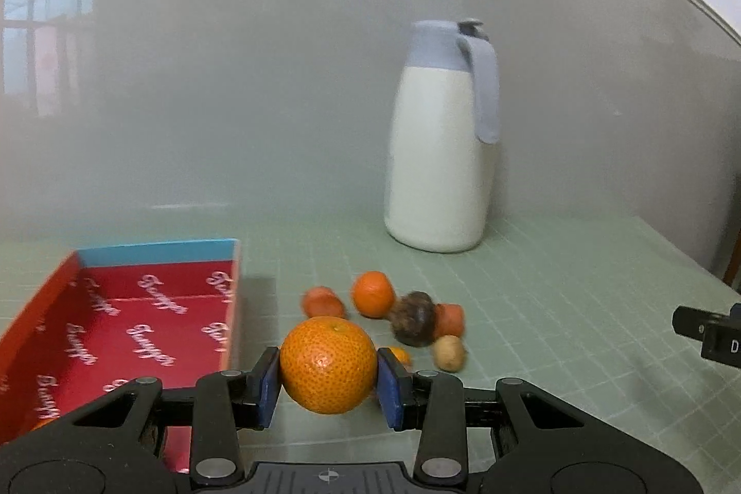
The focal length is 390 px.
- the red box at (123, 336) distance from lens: 11.4 inches
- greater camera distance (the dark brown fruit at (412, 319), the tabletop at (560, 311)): the tabletop
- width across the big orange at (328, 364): 1.3 inches
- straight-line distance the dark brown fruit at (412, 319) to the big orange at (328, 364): 6.8 inches
